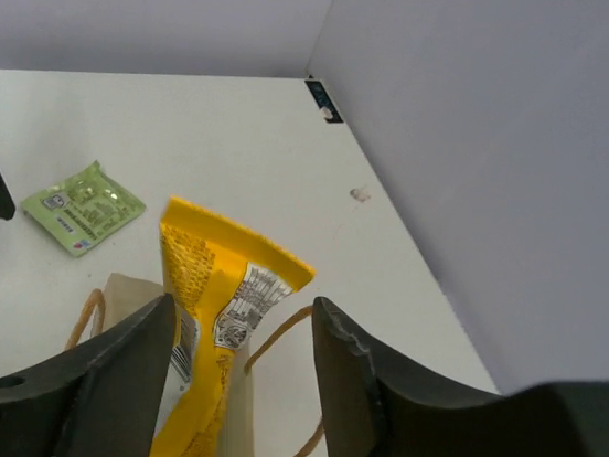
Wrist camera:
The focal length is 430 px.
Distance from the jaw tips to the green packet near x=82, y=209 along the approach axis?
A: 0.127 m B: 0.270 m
B

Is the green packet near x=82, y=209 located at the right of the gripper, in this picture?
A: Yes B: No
B

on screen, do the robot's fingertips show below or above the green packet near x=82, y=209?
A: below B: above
A

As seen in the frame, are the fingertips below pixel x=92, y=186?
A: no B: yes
B

